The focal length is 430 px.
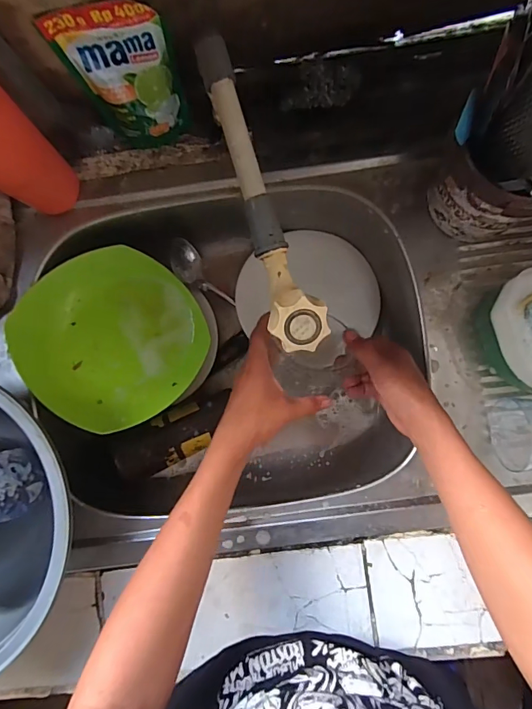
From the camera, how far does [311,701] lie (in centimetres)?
28.9

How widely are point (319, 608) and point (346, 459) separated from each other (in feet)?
0.590

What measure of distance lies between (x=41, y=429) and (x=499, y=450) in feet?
1.577

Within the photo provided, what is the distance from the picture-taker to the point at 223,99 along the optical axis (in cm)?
39.5

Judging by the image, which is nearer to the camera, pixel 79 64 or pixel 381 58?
pixel 79 64

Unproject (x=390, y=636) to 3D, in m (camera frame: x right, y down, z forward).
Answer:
(0.136, 0.308, 0.471)

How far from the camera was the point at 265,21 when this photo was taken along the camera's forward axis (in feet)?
1.452

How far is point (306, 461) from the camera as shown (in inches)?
23.44

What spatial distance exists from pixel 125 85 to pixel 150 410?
1.191 ft

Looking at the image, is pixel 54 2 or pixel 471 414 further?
pixel 471 414

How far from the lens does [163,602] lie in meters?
0.341

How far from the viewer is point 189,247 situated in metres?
0.589

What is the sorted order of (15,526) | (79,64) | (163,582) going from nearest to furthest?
(163,582)
(79,64)
(15,526)

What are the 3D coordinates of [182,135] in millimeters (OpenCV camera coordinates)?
(-104, -274, 537)

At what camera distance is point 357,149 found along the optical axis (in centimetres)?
51.0

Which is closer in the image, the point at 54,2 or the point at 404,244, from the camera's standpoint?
the point at 54,2

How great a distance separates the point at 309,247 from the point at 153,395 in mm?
305

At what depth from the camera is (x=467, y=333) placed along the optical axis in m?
0.506

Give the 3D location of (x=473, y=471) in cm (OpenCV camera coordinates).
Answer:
(18.3, 10.4, 38.1)

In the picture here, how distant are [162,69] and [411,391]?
417 mm

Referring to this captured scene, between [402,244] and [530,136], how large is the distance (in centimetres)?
17.8

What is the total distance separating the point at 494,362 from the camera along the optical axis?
0.497 meters

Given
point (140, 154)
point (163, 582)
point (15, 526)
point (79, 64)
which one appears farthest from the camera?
point (140, 154)
